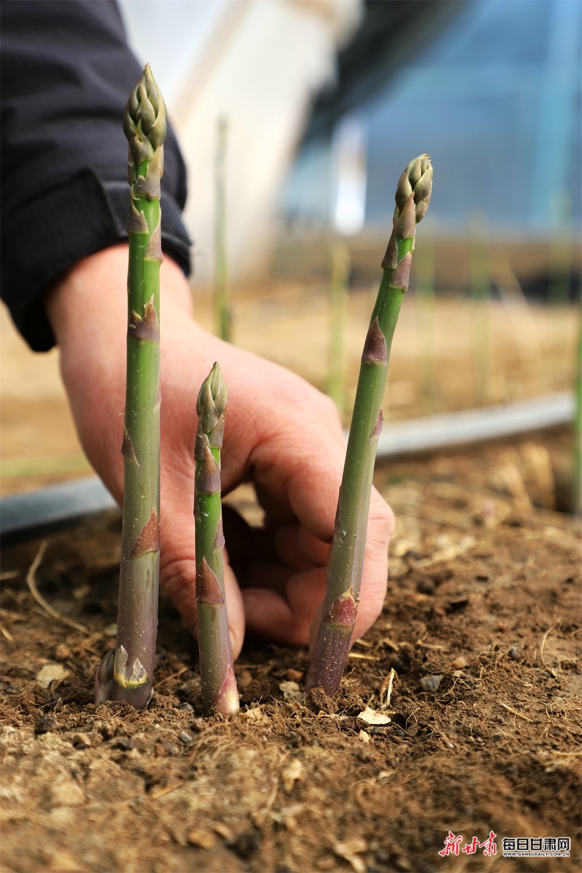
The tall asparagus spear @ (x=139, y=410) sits 39.0 cm from the camera.
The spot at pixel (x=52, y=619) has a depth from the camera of 52.1 cm.
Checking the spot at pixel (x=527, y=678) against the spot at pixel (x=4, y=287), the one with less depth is the spot at pixel (x=527, y=678).
